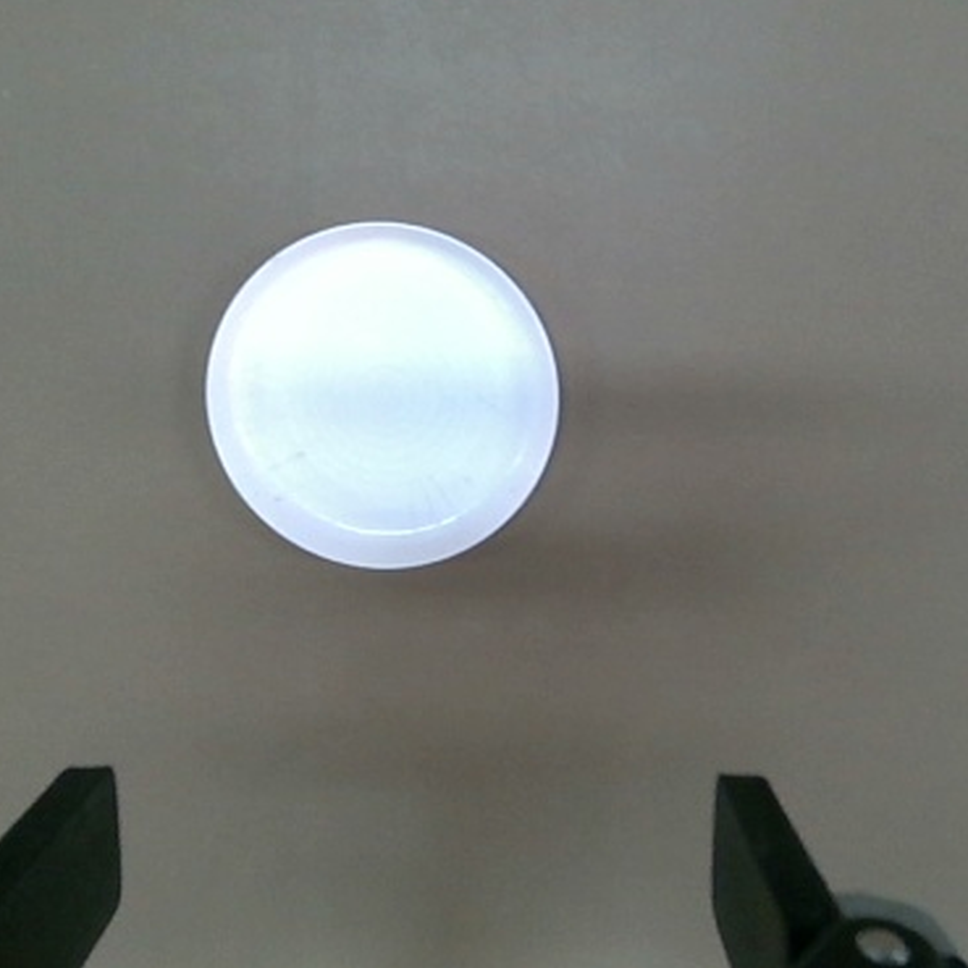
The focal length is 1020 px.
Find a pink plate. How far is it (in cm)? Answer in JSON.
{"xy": [384, 394], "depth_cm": 54.5}
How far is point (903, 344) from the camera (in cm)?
53.8
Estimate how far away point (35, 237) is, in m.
0.536
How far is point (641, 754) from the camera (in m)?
0.585
